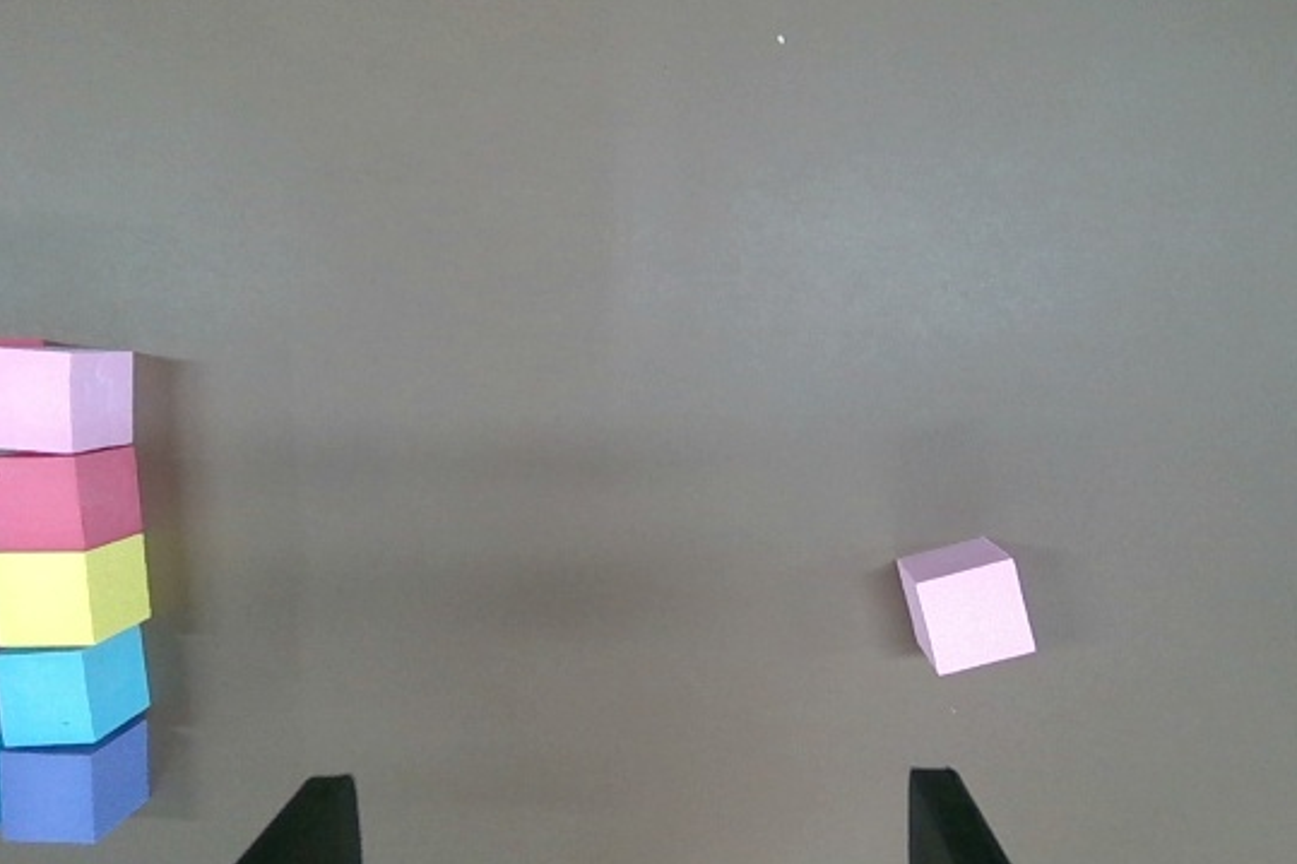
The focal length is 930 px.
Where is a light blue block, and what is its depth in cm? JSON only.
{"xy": [56, 696], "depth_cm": 57.7}
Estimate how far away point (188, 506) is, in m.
0.628
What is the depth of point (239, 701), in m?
0.642
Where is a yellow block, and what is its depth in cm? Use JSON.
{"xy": [51, 600], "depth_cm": 57.0}
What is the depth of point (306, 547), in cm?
62.8
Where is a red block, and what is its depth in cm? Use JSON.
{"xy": [51, 504], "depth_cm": 56.3}
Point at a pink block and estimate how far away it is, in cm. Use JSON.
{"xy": [970, 624], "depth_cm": 55.9}
